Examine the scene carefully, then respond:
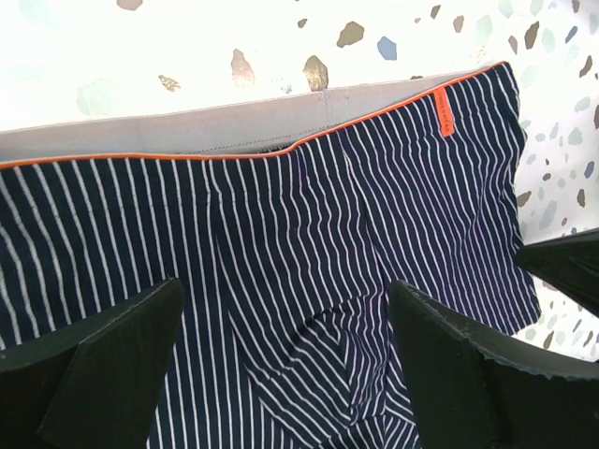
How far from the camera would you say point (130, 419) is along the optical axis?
10.1 cm

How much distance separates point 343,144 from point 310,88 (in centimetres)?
3.5

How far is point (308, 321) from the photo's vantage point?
0.22 metres

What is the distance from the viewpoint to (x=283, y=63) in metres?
0.19

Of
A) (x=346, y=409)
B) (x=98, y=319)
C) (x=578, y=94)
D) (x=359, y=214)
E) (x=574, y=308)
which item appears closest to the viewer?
(x=98, y=319)

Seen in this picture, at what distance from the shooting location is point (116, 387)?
3.67 inches

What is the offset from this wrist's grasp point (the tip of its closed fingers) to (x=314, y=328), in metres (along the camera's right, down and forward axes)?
(0.013, 0.037, 0.074)

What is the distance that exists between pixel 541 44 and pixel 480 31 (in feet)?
0.21

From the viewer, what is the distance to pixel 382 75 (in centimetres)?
21.3

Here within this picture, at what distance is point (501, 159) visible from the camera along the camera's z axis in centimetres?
26.1

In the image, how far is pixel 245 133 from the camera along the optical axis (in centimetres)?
18.6

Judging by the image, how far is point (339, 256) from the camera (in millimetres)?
220

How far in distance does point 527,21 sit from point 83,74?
0.28 m

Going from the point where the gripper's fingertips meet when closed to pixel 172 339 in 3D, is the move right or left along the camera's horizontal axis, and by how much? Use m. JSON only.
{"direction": "left", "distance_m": 0.041}

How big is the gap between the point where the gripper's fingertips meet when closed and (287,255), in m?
0.06

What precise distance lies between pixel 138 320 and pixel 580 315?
427mm

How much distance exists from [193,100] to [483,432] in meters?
0.17

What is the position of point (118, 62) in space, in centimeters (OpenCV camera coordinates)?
(-8.1, -7.2, 15.6)

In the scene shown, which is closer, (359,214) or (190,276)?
(190,276)

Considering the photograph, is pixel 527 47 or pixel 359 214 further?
pixel 527 47

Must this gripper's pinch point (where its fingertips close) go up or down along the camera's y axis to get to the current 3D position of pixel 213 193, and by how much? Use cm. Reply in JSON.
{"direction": "up", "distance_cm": 4.1}

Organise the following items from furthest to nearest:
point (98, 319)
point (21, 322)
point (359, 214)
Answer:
point (359, 214), point (21, 322), point (98, 319)

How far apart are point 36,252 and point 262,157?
0.11 m

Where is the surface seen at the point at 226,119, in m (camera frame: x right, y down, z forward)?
(-0.039, -0.054, 0.181)

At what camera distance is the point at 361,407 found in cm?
24.7

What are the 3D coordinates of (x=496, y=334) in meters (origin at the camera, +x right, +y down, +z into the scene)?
(0.048, 0.027, 0.091)

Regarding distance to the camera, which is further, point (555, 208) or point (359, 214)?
point (555, 208)
